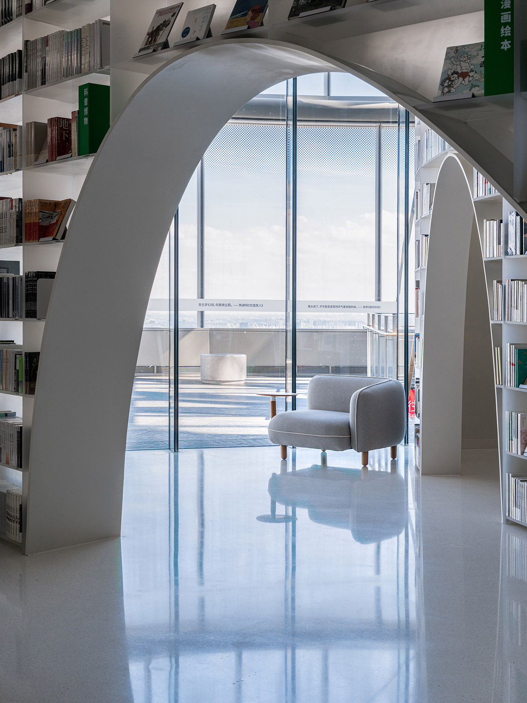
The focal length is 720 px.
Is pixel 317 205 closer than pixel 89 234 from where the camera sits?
No

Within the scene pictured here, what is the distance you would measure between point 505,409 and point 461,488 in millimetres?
1382

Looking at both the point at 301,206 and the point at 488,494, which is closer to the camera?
the point at 488,494

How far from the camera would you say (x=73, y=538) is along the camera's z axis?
4.59 m

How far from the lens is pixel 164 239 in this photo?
452cm

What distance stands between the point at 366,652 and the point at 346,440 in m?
4.05

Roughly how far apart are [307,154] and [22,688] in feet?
22.4

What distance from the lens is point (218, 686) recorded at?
2832 mm

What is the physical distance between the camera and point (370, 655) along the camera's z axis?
3.08 m

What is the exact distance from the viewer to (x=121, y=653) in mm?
3115

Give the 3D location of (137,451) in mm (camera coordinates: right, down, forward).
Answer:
(-1430, 1132, 8148)

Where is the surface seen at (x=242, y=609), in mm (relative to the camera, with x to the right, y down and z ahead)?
(-104, 1281, 3572)

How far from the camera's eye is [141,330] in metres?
4.66

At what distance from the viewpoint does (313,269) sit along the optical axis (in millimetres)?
8500

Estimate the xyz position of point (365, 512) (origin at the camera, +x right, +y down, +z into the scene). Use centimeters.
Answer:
(77, 122, 546)

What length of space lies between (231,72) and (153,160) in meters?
0.75

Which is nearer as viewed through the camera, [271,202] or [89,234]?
[89,234]

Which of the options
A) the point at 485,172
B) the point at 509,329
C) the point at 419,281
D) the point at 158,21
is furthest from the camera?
the point at 419,281

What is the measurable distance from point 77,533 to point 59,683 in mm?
1792

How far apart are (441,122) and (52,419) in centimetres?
294

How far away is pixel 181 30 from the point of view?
3688 mm

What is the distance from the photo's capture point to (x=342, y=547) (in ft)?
15.0

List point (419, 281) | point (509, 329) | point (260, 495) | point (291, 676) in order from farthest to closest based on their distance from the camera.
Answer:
point (419, 281) → point (260, 495) → point (509, 329) → point (291, 676)
